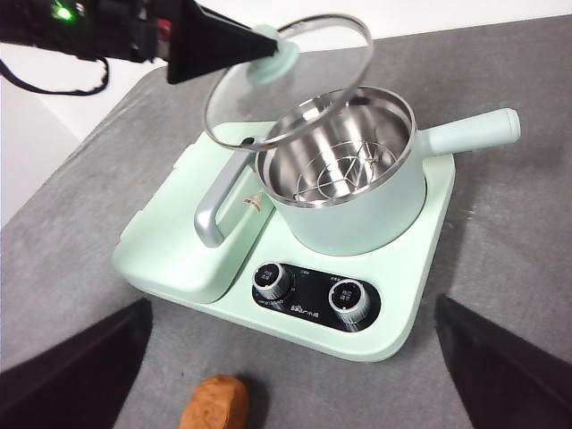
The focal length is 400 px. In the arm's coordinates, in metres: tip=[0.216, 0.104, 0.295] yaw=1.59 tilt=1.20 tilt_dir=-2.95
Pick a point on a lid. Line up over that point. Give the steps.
Lid: pixel (266, 82)
Going straight down, the gripper lands: below the image
Offset right in the image ≈ -0.052 m
Offset up in the image ≈ 0.288 m
Image right, in the arm's axes = (cos(yaw), sin(yaw)) = (cos(1.59), sin(1.59)) = (-0.019, 1.000)
Image up, in the arm's axes = (-sin(yaw), cos(yaw)) = (-1.000, -0.019)
Move = offset right · image right + offset up · image up = -0.052 · (-0.019, 1.000) + 0.288 · (-1.000, -0.019) = (-0.287, -0.057) m
New position = tip + move = (0.216, 0.104) + (-0.287, -0.057) = (-0.071, 0.047) m
Length of the move = √((-0.287)² + (-0.057)²) = 0.293 m
Already lined up (within 0.02 m)? 0.293 ≥ 0.02, so no
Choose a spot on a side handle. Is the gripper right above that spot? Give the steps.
Side handle: pixel (207, 230)
Going straight down, the gripper lands: below the image
Offset right in the image ≈ -0.158 m
Offset up in the image ≈ 0.215 m
Image right, in the arm's axes = (cos(yaw), sin(yaw)) = (cos(1.59), sin(1.59)) = (-0.019, 1.000)
Image up, in the arm's axes = (-sin(yaw), cos(yaw)) = (-1.000, -0.019)
Move = offset right · image right + offset up · image up = -0.158 · (-0.019, 1.000) + 0.215 · (-1.000, -0.019) = (-0.212, -0.162) m
New position = tip + move = (0.216, 0.104) + (-0.212, -0.162) = (0.004, -0.058) m
Length of the move = √((-0.212)² + (-0.162)²) = 0.267 m
Lined up (within 0.02 m)? 0.267 ≥ 0.02, so no
